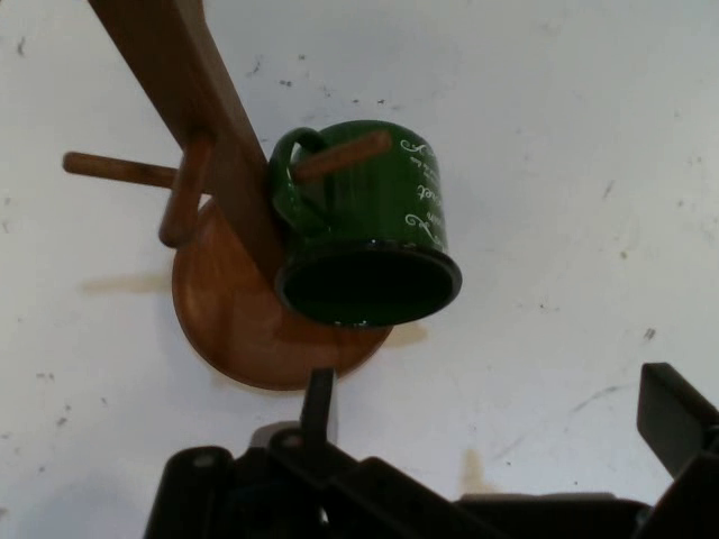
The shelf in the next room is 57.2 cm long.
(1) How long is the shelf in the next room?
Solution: 57.2 cm
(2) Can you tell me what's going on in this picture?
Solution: A green mug with a dark rim hangs from a peg of a wooden stand on a scuffed white surface, with a black gripper at the bottom of the view.
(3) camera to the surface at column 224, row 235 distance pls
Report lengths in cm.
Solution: I'd say 44.1cm.
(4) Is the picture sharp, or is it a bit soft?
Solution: It's a bit soft, though the main shapes are still easy to make out.
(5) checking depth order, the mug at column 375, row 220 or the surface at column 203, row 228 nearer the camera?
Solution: The closer one is the mug at column 375, row 220.
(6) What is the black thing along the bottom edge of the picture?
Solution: It appears to be the gripper that the camera is mounted on.
